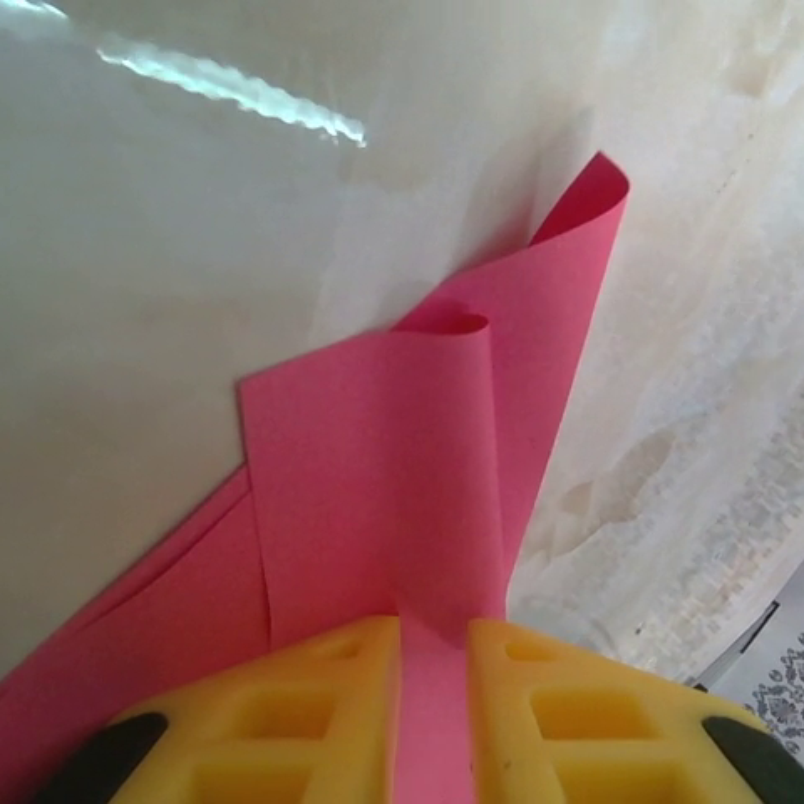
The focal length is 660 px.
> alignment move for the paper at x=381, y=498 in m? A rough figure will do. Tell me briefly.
Roughly 0.01 m left and 0.03 m up.
